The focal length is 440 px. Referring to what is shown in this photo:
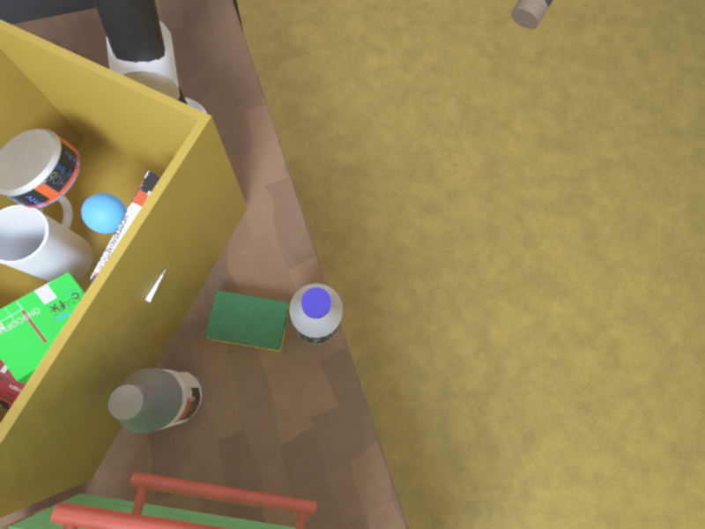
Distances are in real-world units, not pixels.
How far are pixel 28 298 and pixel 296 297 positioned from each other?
27.8 centimetres

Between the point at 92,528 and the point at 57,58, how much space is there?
15.92 inches

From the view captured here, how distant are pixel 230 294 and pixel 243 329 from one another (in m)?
0.047

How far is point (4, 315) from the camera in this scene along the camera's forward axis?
1.466 ft

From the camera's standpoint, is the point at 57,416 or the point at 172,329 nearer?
the point at 57,416

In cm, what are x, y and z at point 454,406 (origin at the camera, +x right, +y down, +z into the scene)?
(27.8, 38.9, 120.2)

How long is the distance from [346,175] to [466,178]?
0.379m

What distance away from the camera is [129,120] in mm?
481

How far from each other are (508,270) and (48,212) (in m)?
1.144

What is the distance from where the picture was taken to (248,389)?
0.554 meters

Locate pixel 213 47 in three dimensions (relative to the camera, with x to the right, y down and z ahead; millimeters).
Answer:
(-215, -336, 680)

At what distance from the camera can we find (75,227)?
1.926ft

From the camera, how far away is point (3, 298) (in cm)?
55.6

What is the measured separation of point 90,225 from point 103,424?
216mm

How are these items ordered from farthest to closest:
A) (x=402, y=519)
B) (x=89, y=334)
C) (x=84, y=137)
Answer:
(x=84, y=137)
(x=402, y=519)
(x=89, y=334)

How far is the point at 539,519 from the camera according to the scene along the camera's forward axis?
1.145 m

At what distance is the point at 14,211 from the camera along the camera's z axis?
492 mm

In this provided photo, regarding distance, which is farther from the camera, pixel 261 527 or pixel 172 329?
pixel 172 329

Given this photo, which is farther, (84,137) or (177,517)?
(84,137)

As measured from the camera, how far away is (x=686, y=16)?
1.636m

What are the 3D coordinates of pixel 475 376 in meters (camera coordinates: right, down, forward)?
(0.343, 0.314, 1.228)

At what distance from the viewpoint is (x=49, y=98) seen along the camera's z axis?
53.1 cm

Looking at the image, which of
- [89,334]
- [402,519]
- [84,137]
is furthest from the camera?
[84,137]
